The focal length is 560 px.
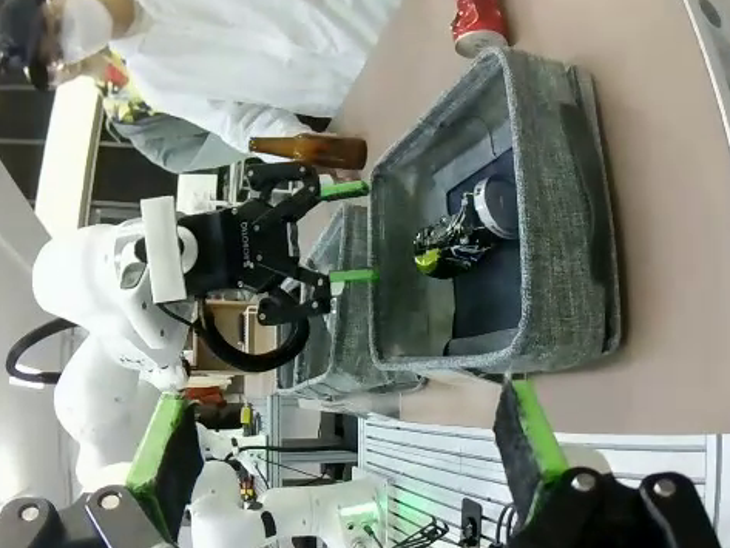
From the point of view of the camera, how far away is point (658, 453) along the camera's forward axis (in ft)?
1.530

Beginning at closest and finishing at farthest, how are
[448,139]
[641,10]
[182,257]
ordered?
[641,10] → [182,257] → [448,139]

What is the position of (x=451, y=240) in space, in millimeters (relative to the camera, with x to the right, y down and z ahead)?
(77, -30, 492)

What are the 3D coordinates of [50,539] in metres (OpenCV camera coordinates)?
(-0.056, 0.049, 0.082)

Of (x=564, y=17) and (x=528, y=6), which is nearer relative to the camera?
(x=564, y=17)

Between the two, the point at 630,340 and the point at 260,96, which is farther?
the point at 260,96

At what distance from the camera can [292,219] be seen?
0.479 meters

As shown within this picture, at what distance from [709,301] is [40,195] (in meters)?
5.482

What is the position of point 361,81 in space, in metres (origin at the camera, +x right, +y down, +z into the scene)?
(-0.003, -0.341, 0.953)

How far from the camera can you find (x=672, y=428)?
0.301 metres

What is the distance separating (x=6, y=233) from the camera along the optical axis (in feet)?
11.298

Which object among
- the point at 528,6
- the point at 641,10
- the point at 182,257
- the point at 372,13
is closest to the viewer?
the point at 641,10

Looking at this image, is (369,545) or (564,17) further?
(369,545)

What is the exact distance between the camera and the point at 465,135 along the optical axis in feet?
1.746

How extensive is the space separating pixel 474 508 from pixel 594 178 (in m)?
0.582

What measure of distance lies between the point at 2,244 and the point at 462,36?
3.926 m

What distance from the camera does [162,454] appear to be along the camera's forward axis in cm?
11.0

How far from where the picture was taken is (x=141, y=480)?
3.92 inches

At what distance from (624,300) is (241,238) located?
0.304 m

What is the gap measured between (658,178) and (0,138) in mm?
5193

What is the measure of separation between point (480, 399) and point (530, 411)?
0.426 metres

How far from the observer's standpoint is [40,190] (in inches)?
182.21

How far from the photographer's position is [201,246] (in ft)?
1.461
